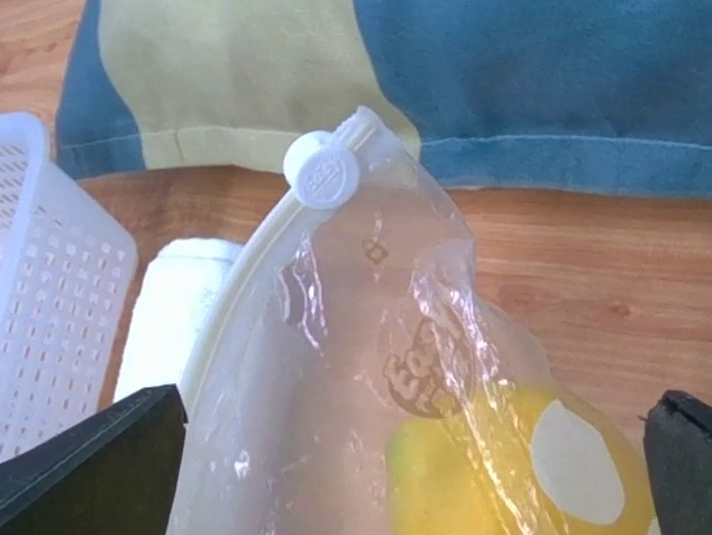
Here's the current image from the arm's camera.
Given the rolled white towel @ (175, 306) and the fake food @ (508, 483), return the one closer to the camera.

The fake food is closer to the camera.

